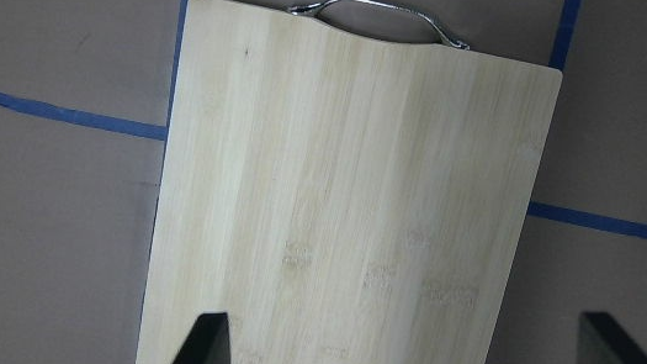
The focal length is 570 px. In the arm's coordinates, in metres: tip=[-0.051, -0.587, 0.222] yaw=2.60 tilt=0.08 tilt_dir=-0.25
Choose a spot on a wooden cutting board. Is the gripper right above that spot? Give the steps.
Wooden cutting board: at (349, 175)
Going straight down, the gripper lands at: (400, 167)
Error right in the picture ~ -0.033 m
Error up in the picture ~ -0.006 m
Picture right, in the arm's axes = (cos(yaw), sin(yaw)) = (cos(2.60), sin(2.60)) = (-0.857, 0.516)
Picture up, in the arm's axes = (-sin(yaw), cos(yaw)) = (-0.516, -0.857)
Move = error right * picture right + error up * picture up = -0.033 * (-0.857, 0.516) + (-0.006) * (-0.516, -0.857) = (0.031, -0.012) m
Goal = tip + move = (-0.051, -0.587) + (0.031, -0.012) = (-0.020, -0.599) m
Length of the move = sqrt(0.031**2 + (-0.012)**2) = 0.033 m
Lined up (within 0.02 m)? 0.033 >= 0.02, so no
